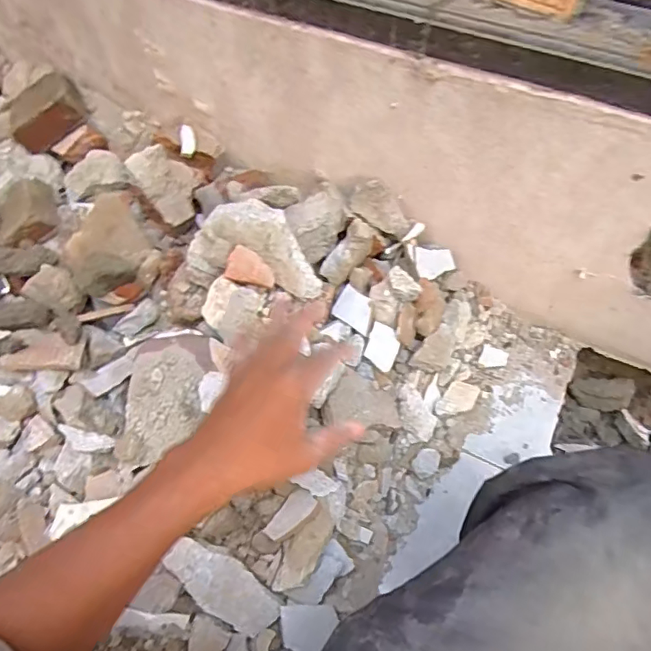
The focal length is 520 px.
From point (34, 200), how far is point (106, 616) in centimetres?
54.8

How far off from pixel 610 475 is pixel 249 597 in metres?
0.37

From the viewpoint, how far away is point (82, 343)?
64.3 cm

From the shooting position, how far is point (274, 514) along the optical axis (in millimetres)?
589

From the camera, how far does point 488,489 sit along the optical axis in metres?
0.47

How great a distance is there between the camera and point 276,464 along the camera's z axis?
0.40 meters

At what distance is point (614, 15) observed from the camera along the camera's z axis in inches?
20.04

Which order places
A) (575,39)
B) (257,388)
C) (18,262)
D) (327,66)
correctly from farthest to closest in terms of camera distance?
1. (18,262)
2. (327,66)
3. (575,39)
4. (257,388)

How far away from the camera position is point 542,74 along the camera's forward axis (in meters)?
0.51

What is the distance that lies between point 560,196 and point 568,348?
0.25m

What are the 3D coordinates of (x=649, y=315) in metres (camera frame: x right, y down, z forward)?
(0.413, -0.012, 0.662)

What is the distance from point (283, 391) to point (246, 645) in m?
0.30

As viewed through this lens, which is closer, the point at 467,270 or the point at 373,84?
the point at 373,84

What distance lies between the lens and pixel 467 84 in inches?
21.80

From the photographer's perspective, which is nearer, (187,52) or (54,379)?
(54,379)

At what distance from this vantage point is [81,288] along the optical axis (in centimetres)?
66.0

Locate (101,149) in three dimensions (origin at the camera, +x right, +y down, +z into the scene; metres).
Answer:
(-0.354, -0.278, 0.820)

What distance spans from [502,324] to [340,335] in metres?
0.26

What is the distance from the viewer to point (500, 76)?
20.86 inches

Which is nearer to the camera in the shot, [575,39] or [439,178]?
[575,39]

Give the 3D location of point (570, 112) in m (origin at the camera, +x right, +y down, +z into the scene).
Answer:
(0.246, -0.213, 0.523)

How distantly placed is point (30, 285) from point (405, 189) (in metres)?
0.51

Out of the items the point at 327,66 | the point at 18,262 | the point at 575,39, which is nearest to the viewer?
the point at 575,39
